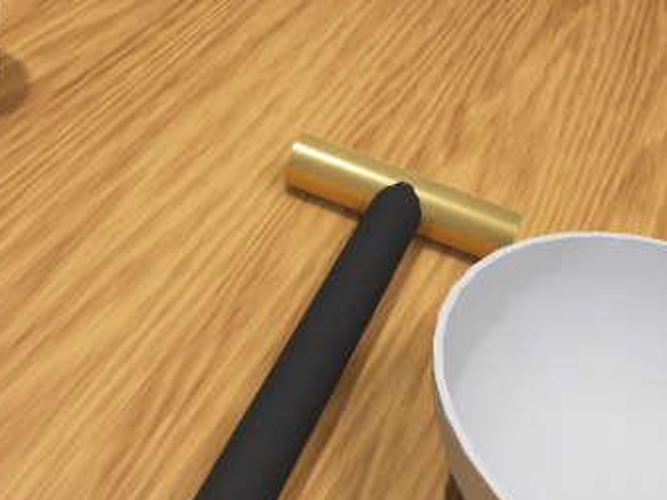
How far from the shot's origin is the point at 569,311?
1.501 ft

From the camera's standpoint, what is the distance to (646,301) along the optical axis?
0.464 m

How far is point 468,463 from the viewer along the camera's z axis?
0.342 meters

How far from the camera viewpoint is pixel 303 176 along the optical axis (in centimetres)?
53.1

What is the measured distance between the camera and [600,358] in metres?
0.462

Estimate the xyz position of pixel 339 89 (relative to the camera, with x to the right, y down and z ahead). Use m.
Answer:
(0.003, -0.087, 0.630)

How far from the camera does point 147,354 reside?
0.439m

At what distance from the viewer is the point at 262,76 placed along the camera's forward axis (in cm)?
62.4

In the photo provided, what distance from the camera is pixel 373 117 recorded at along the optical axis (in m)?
0.615

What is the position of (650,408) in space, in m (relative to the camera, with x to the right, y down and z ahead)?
(0.130, 0.065, 0.460)

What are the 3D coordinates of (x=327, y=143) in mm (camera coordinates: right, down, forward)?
(-3, -49, 535)

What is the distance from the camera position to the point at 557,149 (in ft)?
2.069
